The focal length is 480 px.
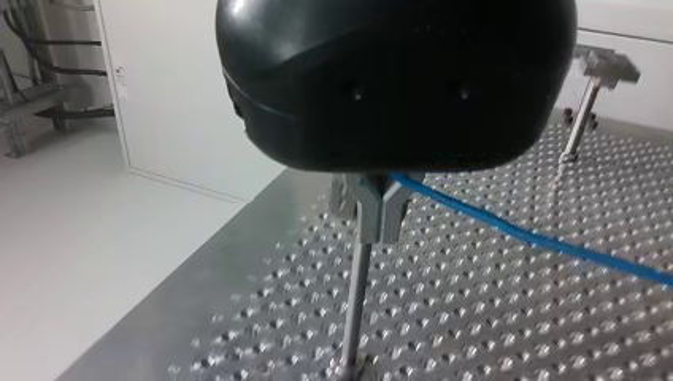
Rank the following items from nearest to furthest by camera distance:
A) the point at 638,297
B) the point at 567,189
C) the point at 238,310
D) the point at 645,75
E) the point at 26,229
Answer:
1. the point at 238,310
2. the point at 638,297
3. the point at 567,189
4. the point at 645,75
5. the point at 26,229

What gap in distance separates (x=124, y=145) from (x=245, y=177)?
456mm

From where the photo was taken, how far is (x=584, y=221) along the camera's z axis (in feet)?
1.384

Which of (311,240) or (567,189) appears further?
(567,189)

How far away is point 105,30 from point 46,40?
0.443m

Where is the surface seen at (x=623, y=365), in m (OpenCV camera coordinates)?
(0.166, 0.097, 0.285)

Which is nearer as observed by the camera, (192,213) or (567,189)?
(567,189)

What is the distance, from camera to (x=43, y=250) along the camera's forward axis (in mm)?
1349

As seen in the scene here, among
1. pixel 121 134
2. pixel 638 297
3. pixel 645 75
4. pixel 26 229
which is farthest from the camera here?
pixel 121 134

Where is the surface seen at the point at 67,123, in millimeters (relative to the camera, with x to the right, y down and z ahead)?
(-1072, -306, 1903)

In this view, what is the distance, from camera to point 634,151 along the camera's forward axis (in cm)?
55.6

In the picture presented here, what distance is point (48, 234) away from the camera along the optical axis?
140.5 cm

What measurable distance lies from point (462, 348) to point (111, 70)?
5.017 feet

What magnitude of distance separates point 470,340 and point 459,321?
1.5 centimetres

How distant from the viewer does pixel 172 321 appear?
287 mm

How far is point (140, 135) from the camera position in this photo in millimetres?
1600

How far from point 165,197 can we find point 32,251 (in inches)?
16.04

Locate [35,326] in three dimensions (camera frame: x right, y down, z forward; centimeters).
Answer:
(-71.6, 29.4, 113.6)

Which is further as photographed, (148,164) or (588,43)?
(148,164)

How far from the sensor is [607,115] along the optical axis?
1.043 metres

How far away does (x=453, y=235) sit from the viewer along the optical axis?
385mm

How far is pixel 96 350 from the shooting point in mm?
266

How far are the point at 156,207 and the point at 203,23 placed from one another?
59.9cm
